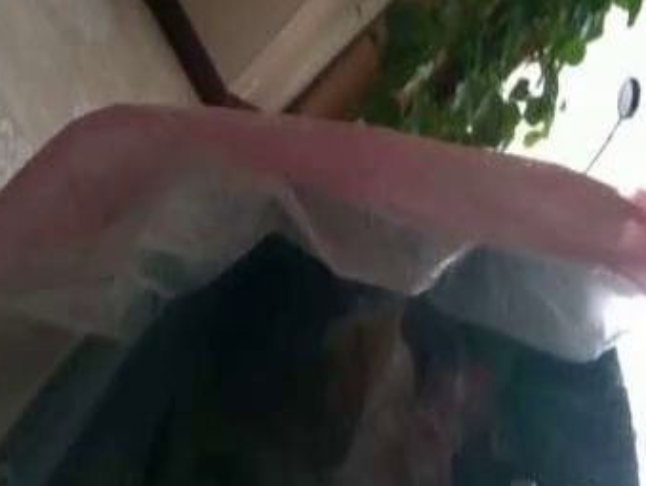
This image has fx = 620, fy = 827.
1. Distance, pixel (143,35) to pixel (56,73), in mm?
~727 millimeters
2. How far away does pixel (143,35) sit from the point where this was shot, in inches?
~81.2 inches
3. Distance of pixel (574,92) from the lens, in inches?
~114.7 inches
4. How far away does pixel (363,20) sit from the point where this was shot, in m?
~2.669 meters
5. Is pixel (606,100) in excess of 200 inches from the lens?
no
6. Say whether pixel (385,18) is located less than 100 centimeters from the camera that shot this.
no
